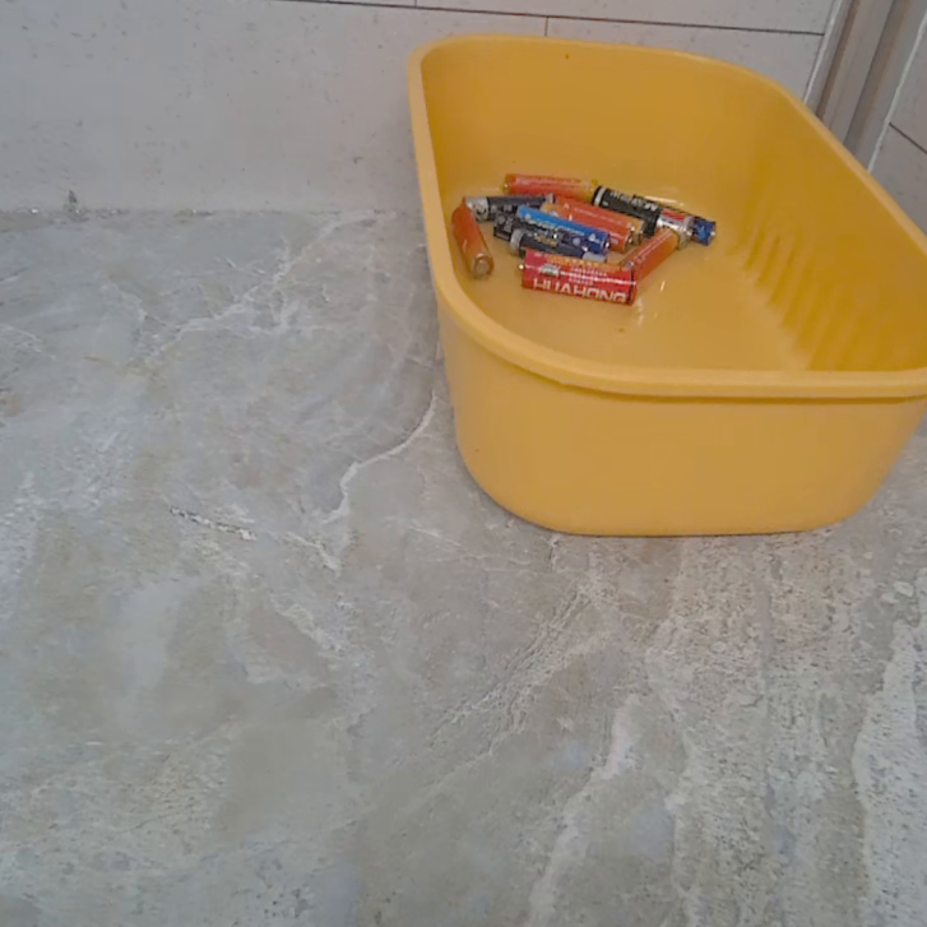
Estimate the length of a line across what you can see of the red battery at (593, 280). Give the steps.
Physical size ≈ 5.1 cm
Edges: (519, 268), (635, 287)
Size in pixels = √((635 - 519)² + (287 - 268)²) = 118 px
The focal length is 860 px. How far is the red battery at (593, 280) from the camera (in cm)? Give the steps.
Distance = focal length · physical size / size in pixels = 860 · 5.1 / 118 = 37.2 cm
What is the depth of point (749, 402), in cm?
23.4
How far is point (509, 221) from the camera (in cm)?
39.8
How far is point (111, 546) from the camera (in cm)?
25.1
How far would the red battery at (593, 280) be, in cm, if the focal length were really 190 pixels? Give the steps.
Distance = focal length · physical size / size in pixels = 190 · 5.1 / 118 = 8.2 cm
